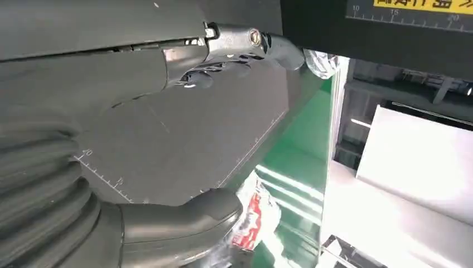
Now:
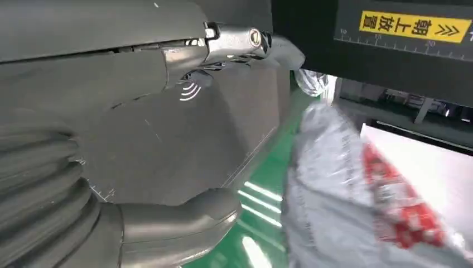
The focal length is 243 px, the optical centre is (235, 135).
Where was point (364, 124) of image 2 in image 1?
[378, 106]
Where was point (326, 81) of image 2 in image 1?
[337, 62]
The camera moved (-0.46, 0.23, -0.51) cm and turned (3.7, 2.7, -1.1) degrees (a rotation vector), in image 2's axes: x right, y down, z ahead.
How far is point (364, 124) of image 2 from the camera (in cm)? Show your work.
In image 1: (378, 106)
Lens distortion: small
Corrected for the turn = (378, 106) rotated by (-3.7, -2.7, 1.1) degrees = (363, 125)
Disparity in x = 363 − 364 = -1 px, too small to triangulate
Depth by eye ≈ 305.3 cm
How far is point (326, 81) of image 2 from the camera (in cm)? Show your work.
In image 1: (337, 62)
Lens distortion: small
Corrected for the turn = (337, 62) rotated by (-3.7, -2.7, 1.1) degrees = (323, 82)
Disparity in x = 323 − 326 = -3 px, too small to triangulate
Depth by eye ≈ 50.3 cm
